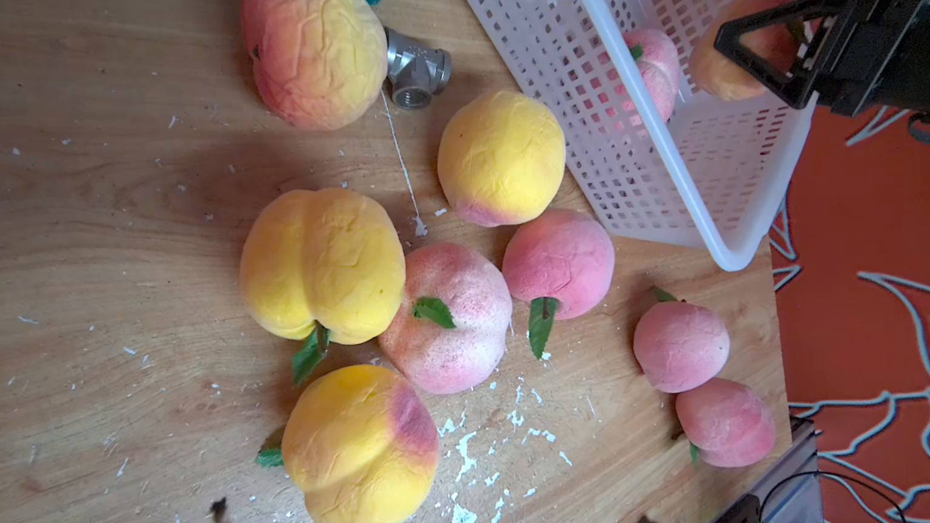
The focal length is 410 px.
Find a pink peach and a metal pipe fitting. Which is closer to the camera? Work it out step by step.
Pink peach: at (447, 361), depth ≈ 21.1 cm
Metal pipe fitting: at (419, 64), depth ≈ 25.7 cm
Depths: 21.1 < 25.7
Answer: pink peach
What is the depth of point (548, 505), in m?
0.337
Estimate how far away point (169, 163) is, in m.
0.209
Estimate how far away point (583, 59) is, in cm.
25.7
